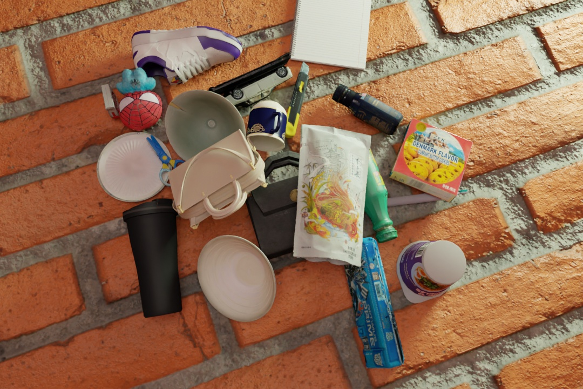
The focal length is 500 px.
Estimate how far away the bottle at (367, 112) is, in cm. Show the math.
Opposite edges: (335, 89), (397, 126)
True span parallel to the image plane ~ 15.8 cm
Span in the image = sqrt((397 - 335)**2 + (126 - 89)**2) = 72 px
Depth = focal length * true span / span in the image = 500 * 15.8 / 72 = 109.7 cm
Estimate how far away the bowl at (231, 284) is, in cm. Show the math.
Opposite edges: (236, 235), (236, 321)
True span parallel to the image plane ~ 16.6 cm
Span in the image = 321 - 235 = 86 px
Depth = focal length * true span / span in the image = 500 * 16.6 / 86 = 96.5 cm
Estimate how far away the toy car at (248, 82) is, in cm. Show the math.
Opposite edges: (209, 90), (290, 54)
True span parallel to the image plane ~ 19.5 cm
Span in the image = sqrt((290 - 209)**2 + (90 - 54)**2) = 89 px
Depth = focal length * true span / span in the image = 500 * 19.5 / 89 = 109.6 cm
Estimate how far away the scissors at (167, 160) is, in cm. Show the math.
Opposite edges: (146, 138), (179, 165)
True span parallel to the image plane ~ 9.0 cm
Span in the image = sqrt((179 - 146)**2 + (165 - 138)**2) = 43 px
Depth = focal length * true span / span in the image = 500 * 9.0 / 43 = 104.7 cm
